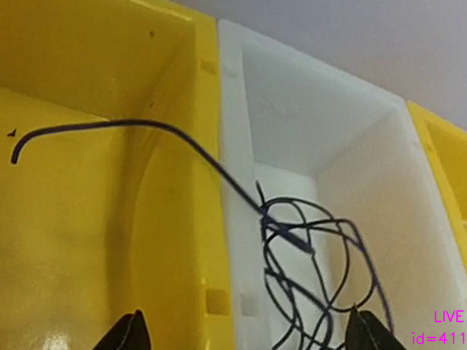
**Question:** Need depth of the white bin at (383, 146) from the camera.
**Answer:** I'd estimate 21.8 cm.

